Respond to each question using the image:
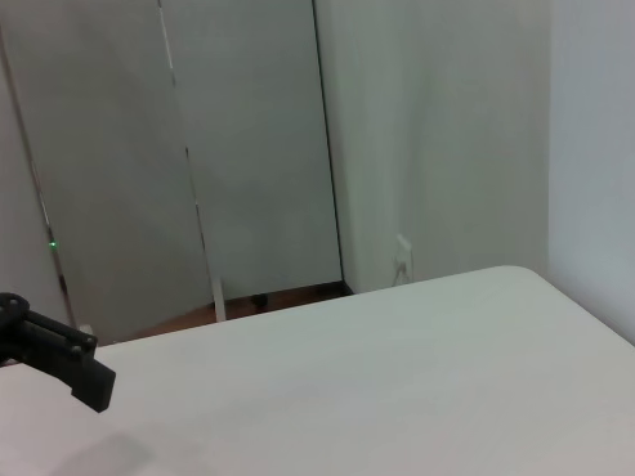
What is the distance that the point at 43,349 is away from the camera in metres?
0.435

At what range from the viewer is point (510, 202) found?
40.92 inches

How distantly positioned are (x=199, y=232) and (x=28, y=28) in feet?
2.086

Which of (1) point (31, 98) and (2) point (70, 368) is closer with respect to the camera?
(2) point (70, 368)

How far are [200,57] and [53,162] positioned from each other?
0.447m

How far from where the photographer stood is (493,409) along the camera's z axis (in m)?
0.579

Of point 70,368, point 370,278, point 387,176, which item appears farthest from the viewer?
point 370,278

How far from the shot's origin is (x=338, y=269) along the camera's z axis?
2.184m

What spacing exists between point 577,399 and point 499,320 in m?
0.132

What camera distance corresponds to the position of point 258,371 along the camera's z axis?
659 mm

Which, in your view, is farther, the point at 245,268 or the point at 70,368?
the point at 245,268

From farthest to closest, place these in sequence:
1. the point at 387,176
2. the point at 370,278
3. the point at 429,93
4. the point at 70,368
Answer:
the point at 370,278
the point at 387,176
the point at 429,93
the point at 70,368

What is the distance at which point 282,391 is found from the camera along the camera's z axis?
62.7cm

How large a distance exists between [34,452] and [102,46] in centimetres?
144.3

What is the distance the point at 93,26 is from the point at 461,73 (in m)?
1.060

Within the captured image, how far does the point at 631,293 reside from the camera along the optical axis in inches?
25.33

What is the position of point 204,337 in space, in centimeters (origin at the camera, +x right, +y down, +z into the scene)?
(-10.2, 9.0, 71.8)

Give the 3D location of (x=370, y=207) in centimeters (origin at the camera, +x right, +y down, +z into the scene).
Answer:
(11.9, -6.8, 174.7)

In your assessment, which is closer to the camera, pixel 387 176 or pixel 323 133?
pixel 387 176

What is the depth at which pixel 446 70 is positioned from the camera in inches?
45.77

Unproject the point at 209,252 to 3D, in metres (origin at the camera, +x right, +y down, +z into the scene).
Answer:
(-0.291, 0.040, 2.124)

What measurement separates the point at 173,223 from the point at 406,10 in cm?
101.7

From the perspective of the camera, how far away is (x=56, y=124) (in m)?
1.923
